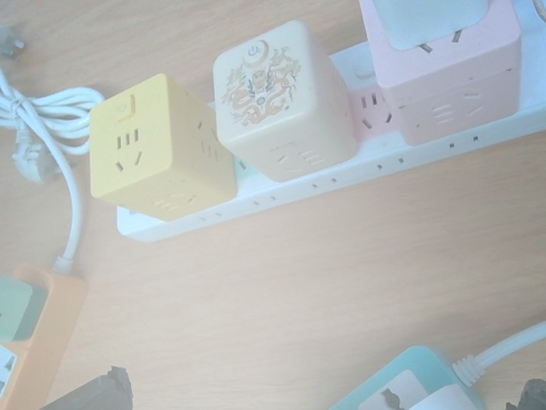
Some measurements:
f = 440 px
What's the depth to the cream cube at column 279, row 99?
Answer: Approximately 206 mm.
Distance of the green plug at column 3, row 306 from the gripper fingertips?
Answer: About 295 mm.
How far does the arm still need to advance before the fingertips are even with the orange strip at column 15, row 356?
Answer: 181 mm ahead.
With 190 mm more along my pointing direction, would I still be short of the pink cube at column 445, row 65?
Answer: no
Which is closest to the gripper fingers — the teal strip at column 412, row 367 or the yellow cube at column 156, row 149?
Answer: The teal strip is closer.
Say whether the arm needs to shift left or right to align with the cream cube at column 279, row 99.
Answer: left
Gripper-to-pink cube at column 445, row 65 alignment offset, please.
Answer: Slide 50 mm to the right and 61 mm up.
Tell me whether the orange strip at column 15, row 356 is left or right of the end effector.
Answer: Left, no doubt.
